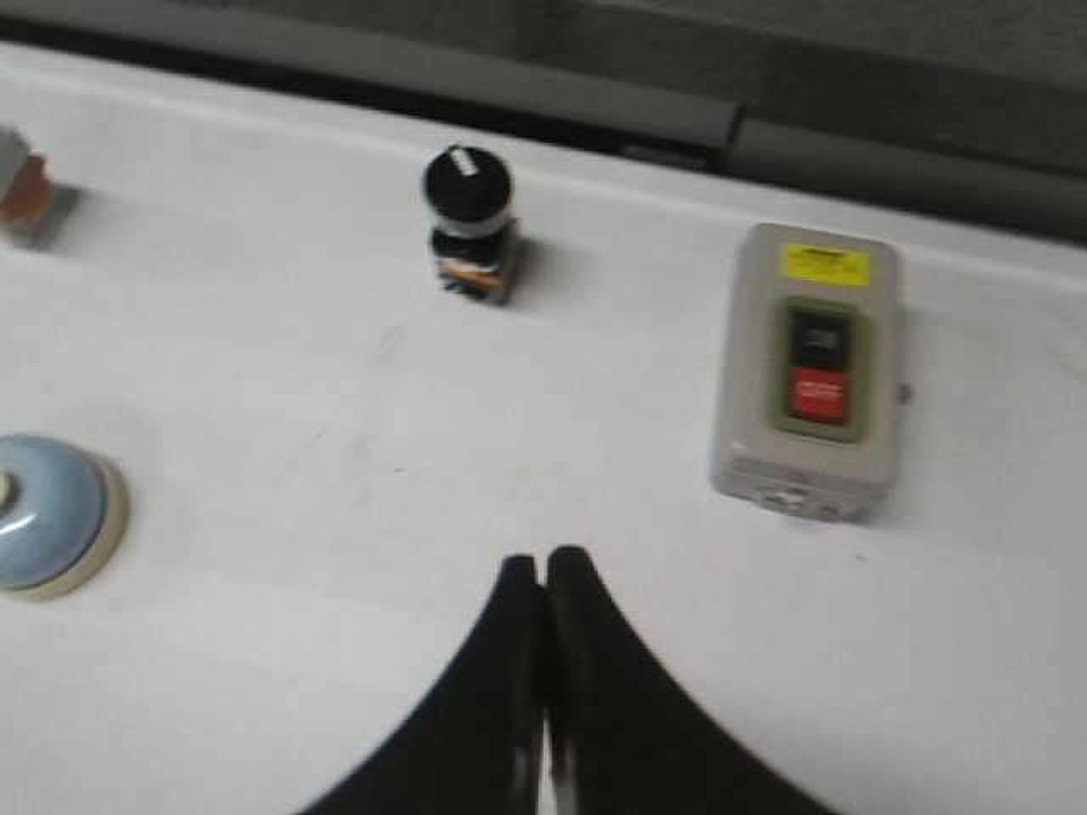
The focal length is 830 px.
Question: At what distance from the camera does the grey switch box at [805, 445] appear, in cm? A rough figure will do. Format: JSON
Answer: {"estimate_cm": 29}

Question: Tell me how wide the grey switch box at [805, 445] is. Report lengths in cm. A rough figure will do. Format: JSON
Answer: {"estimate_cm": 6}

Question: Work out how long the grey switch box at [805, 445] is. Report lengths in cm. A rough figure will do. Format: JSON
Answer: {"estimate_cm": 11}

